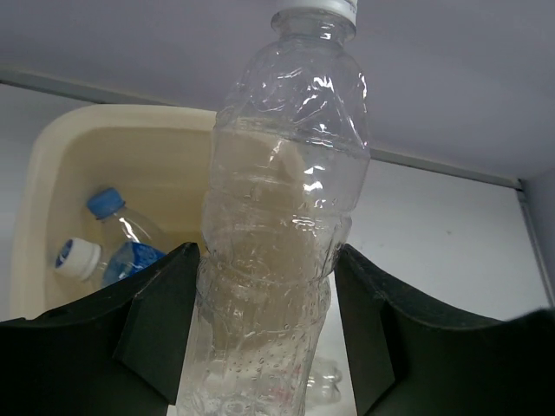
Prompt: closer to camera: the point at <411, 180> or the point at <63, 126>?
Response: the point at <63, 126>

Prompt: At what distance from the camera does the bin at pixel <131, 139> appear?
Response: 0.279 m

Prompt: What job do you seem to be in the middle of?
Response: I seem to be gathering plastic bottles into a cream-coloured bin.

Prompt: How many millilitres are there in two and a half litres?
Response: There are 2,500 millilitres in two and a half litres.

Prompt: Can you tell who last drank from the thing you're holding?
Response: No, I can't tell from the photo who last drank from it.

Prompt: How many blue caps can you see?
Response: I can see one blue cap.

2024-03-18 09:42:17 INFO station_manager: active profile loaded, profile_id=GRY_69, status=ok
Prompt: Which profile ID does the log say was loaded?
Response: The log says the profile ID loaded was GRY_69.

